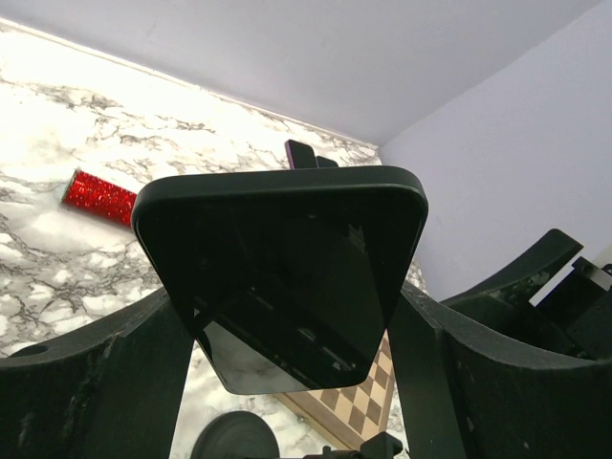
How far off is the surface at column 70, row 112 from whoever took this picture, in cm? 43.9
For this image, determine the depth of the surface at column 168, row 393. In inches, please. 4.4
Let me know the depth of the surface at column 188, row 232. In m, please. 0.095
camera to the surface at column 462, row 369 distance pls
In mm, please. 73
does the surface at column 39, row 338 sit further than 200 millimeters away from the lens Yes.
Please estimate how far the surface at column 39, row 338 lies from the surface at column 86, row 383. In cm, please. 33.8
